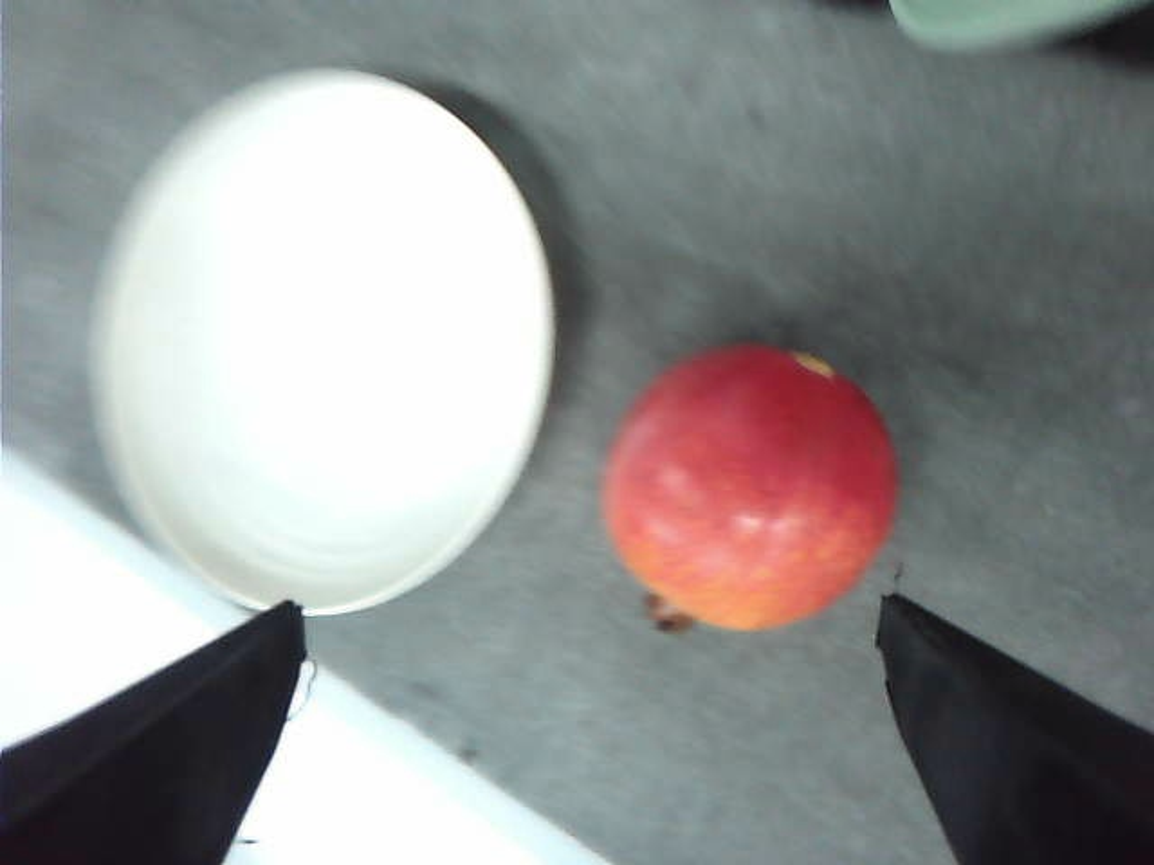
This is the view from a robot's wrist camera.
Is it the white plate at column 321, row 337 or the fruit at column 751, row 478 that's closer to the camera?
the fruit
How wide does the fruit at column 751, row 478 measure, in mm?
around 76 millimetres
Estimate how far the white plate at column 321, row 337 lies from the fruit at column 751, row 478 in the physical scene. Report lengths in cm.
around 19.8 centimetres
